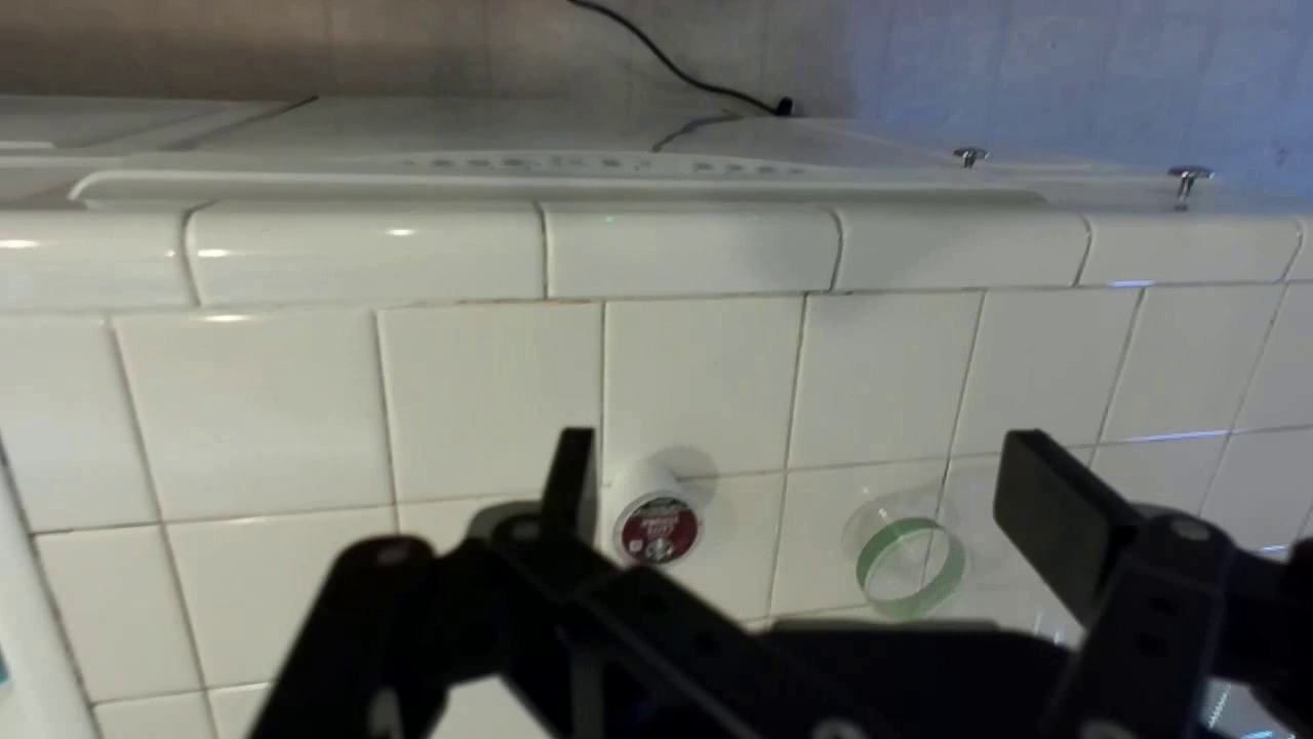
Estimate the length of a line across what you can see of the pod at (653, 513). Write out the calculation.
True span ≈ 4.5 cm
Edges: (613, 543), (682, 493)
Span in the image = √((682 − 613)² + (543 − 493)²) = 85 px
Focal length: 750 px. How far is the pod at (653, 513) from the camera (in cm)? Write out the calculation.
Distance from the camera = focal length × true span / span in the image = 750 × 4.5 / 85 = 39.7 cm
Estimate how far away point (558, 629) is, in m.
0.098
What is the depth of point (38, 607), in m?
0.380
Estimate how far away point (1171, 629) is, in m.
0.087
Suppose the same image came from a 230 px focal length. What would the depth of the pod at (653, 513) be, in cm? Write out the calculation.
Distance from the camera = focal length × true span / span in the image = 230 × 4.5 / 85 = 12.2 cm
